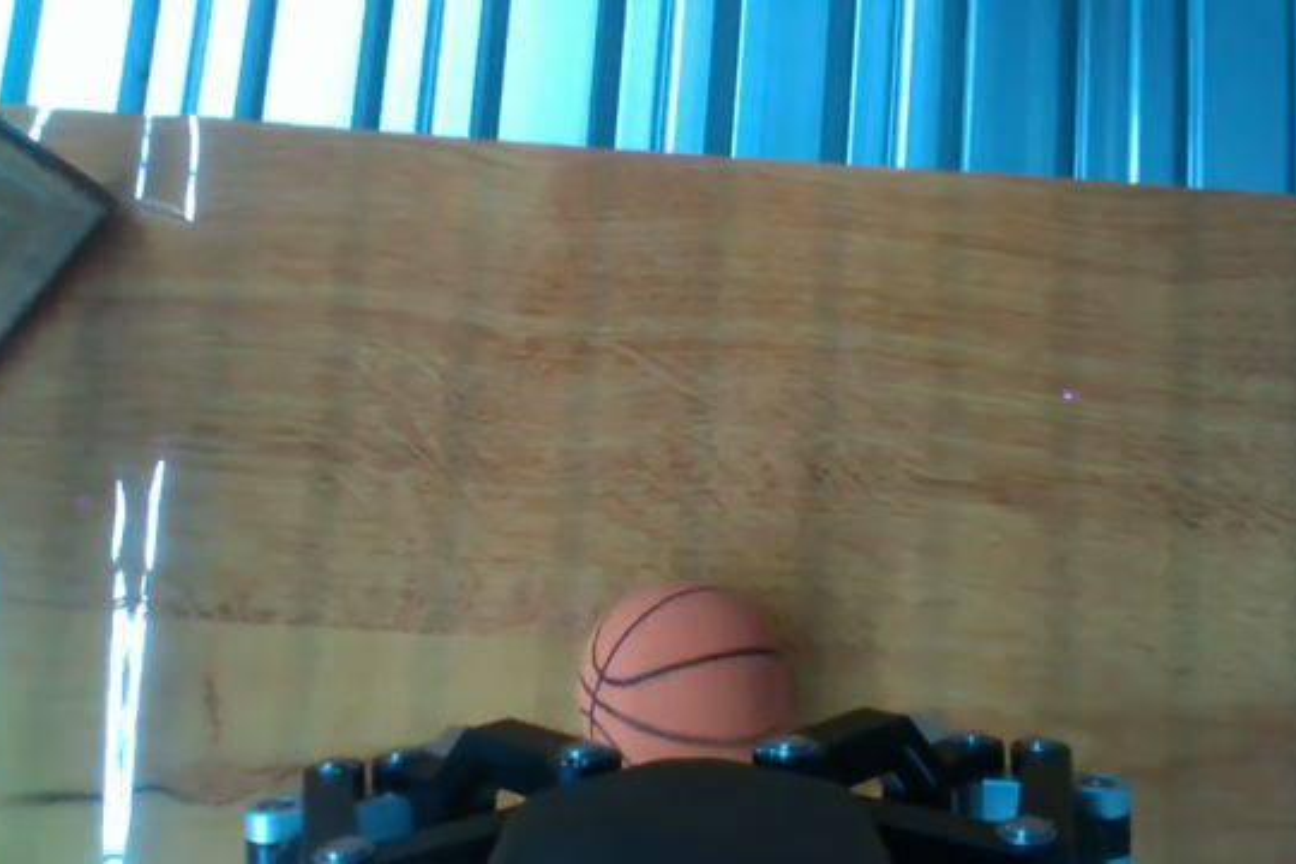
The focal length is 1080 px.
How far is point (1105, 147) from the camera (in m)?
0.38
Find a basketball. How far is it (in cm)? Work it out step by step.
Pixel: (685, 675)
Edges: (578, 677), (784, 668)
Size in the image = √((784 - 578)² + (677 - 668)²) = 206 px
True size ≈ 5.7 cm
Distance = focal length × true size / size in the image = 1080 × 5.7 / 206 = 29.9 cm
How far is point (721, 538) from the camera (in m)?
0.35
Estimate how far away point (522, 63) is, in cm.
37.6
